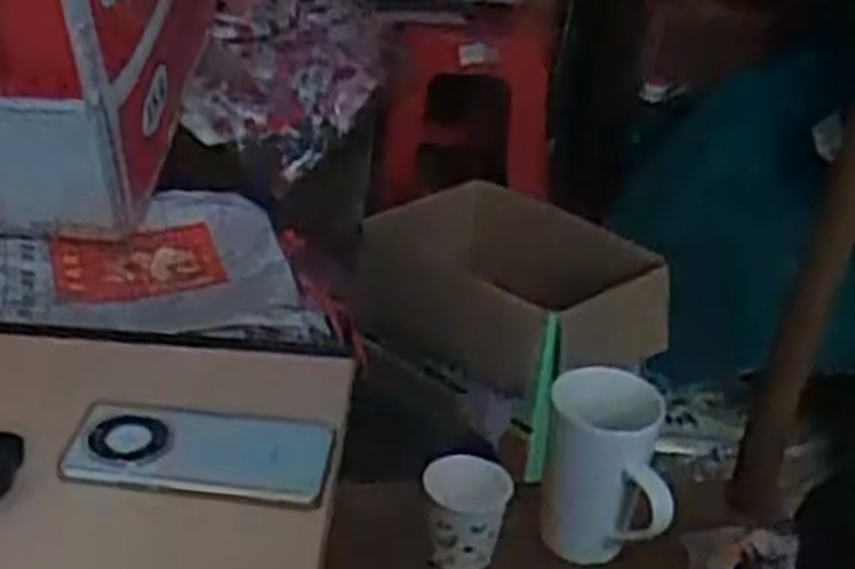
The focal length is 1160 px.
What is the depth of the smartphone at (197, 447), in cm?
74.0
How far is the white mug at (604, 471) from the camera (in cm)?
92.5
